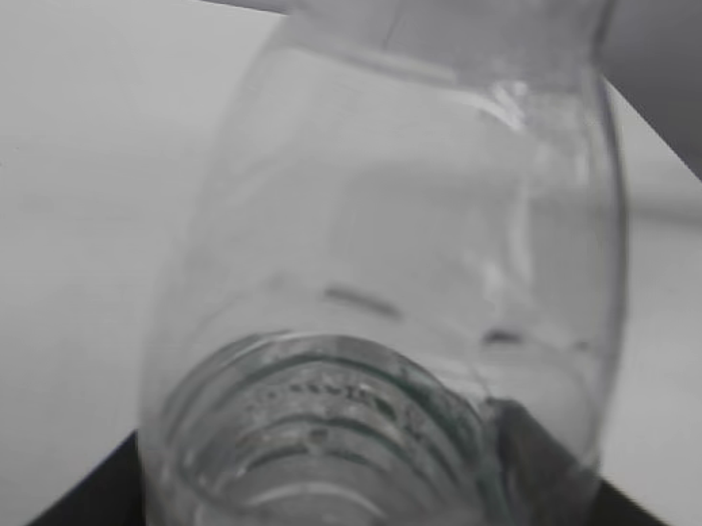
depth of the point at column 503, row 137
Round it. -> 44 cm.
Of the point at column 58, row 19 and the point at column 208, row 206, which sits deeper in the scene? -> The point at column 58, row 19.
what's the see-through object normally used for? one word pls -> Storage
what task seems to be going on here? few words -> Gripping a clear container
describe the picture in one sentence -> A blurry close-up of a clear glass or plastic bottle-like container with a ridged base, against a pale surface with dark gripper parts at the bottom edge.
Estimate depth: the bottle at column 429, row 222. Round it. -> Looks like 33 cm.
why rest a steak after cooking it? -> Resting lets the juices settle so less runs out when you cut it.
